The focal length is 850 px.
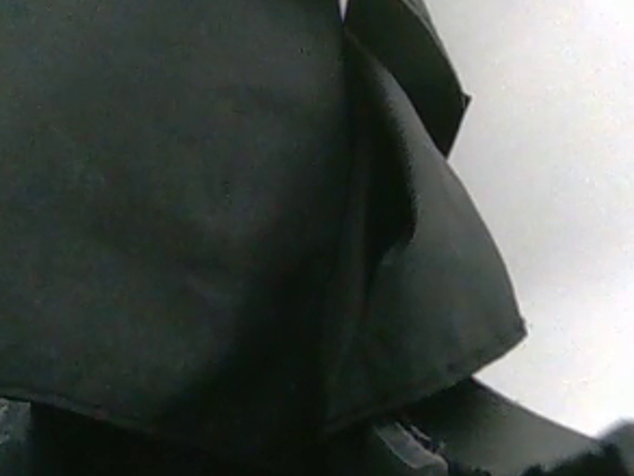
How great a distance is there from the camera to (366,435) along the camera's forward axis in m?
0.09

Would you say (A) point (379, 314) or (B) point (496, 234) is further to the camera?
(B) point (496, 234)

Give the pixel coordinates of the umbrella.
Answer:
(72, 148)

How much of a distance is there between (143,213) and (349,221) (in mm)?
25

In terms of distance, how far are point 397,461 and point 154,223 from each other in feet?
0.14

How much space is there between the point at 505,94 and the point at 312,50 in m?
0.08

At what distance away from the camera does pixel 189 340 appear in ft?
0.32

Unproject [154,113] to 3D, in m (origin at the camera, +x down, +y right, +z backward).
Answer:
(-0.016, -0.021, -0.102)

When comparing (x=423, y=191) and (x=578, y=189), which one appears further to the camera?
(x=578, y=189)

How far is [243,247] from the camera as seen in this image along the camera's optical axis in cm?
10.1

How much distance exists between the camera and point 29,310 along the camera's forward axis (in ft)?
0.30

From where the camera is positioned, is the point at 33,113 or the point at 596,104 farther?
the point at 596,104

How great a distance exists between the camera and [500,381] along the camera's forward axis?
18.0 cm

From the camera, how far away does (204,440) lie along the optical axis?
95 millimetres

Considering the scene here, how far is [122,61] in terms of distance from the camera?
0.10 meters

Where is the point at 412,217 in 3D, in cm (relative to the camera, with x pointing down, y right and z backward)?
(-0.3, 1.1, -10.2)

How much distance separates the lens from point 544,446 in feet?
0.25
